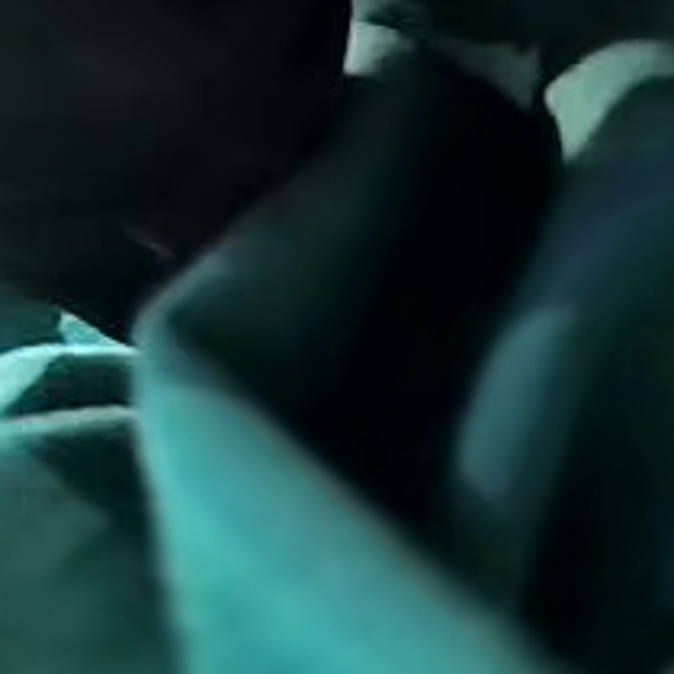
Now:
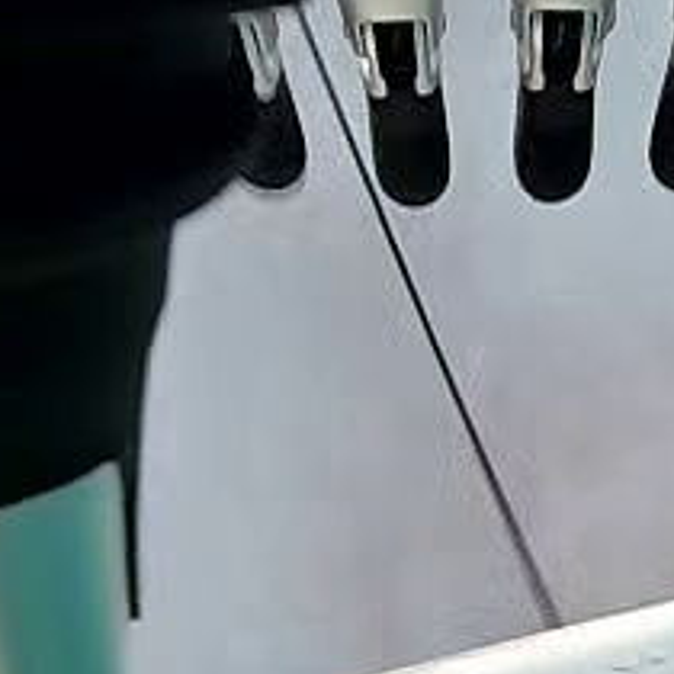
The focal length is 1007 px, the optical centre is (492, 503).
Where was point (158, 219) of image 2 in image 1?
on the gripper
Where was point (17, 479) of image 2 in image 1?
on the gripper
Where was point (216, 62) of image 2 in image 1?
on the gripper
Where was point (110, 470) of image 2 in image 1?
on the gripper
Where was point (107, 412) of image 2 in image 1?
on the gripper
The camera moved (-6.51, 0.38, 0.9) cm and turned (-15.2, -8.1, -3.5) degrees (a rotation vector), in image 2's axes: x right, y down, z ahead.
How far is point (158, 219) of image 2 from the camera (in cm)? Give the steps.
Match in image 1: it moves with the camera, so can't triangulate
Estimated depth ≈ 5.9 cm
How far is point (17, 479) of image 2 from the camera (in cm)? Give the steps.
Match in image 1: it moves with the camera, so can't triangulate
Estimated depth ≈ 6.3 cm
